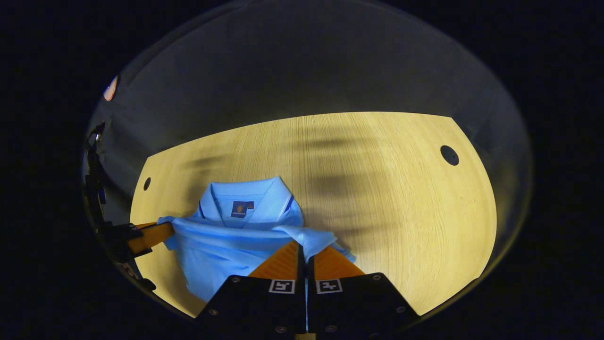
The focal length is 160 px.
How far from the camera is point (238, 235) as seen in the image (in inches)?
7.22

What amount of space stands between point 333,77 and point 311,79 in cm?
3.9

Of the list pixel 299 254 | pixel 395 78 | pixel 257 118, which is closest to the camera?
pixel 299 254

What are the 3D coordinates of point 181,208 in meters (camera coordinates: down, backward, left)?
(0.086, -0.243, 0.263)

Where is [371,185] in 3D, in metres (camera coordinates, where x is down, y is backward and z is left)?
(0.021, -0.215, -0.106)

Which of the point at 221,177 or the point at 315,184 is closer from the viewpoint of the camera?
the point at 315,184

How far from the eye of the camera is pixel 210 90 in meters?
0.201

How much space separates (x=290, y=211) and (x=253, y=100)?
0.240 meters

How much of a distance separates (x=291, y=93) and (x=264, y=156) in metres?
0.147

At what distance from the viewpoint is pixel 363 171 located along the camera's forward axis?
0.762ft

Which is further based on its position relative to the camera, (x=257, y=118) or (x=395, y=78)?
(x=257, y=118)

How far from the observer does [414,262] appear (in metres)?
0.133

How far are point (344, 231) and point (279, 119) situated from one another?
290mm

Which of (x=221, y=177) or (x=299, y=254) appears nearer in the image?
(x=299, y=254)

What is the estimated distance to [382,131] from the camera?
0.274 m

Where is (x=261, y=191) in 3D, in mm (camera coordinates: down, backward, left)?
(30, -228, 64)

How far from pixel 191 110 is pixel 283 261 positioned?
35.4cm

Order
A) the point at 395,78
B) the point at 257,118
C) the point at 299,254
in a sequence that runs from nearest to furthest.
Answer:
1. the point at 299,254
2. the point at 395,78
3. the point at 257,118

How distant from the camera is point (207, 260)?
0.567 feet

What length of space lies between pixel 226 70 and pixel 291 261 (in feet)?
0.984

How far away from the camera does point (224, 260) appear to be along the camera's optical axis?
0.171 meters

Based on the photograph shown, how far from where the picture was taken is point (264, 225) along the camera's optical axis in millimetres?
199

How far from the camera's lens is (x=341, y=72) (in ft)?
0.643
